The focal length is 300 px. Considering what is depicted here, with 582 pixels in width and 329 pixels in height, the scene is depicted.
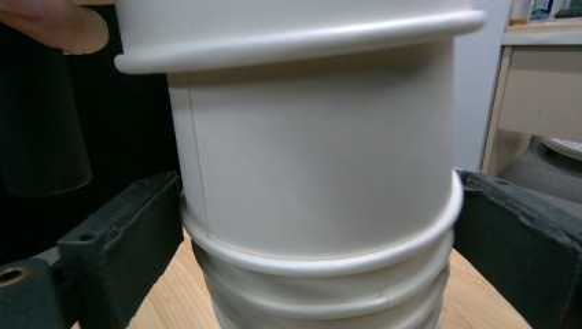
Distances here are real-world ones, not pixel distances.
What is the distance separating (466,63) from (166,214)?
1.51 metres

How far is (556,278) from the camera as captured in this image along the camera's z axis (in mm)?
61

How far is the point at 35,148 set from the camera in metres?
0.09

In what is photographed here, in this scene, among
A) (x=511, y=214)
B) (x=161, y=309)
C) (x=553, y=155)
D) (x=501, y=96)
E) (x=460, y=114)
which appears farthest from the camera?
(x=553, y=155)

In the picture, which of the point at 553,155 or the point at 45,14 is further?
the point at 553,155

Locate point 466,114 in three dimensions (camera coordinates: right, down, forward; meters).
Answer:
(0.806, -0.229, 1.363)

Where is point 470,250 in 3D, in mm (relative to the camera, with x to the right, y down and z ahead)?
(52, 25, 85)

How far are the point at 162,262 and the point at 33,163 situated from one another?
0.05m

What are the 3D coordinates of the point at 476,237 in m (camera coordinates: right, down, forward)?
(0.052, 0.021, 0.083)

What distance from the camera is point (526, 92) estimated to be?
1.18 m

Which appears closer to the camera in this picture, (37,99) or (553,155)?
(37,99)

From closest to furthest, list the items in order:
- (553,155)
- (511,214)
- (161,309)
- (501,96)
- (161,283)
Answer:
(511,214) → (161,309) → (161,283) → (501,96) → (553,155)

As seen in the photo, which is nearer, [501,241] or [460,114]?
[501,241]

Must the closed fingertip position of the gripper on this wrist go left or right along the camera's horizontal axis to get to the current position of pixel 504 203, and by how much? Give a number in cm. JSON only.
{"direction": "right", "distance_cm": 4.4}

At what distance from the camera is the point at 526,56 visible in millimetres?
1134

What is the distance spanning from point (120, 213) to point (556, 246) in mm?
96

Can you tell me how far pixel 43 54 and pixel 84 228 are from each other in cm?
6.0

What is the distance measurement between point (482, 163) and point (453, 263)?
1.27 meters

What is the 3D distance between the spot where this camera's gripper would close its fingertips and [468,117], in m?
1.50

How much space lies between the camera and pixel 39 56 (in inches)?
3.43

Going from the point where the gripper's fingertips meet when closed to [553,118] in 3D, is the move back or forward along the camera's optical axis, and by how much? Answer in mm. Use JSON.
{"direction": "forward", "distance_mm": 1034}

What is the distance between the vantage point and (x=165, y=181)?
87 mm

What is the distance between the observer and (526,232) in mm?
67

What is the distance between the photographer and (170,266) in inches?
16.14

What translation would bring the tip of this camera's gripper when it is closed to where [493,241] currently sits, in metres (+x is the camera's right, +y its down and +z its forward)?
(0.044, 0.014, -0.035)

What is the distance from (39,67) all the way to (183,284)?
1.147 feet

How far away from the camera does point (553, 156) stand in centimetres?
159.8
